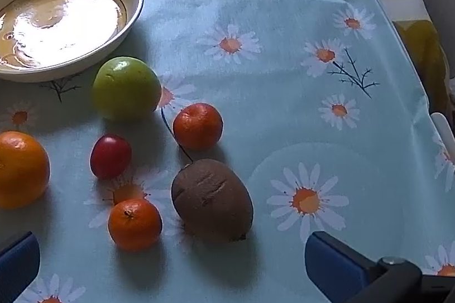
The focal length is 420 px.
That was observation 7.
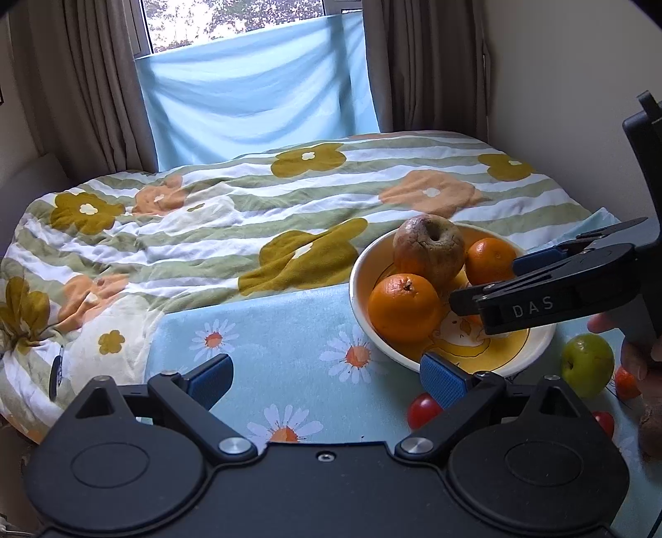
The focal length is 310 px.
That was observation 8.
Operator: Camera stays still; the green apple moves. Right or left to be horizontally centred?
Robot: left
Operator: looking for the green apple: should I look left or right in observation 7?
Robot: left
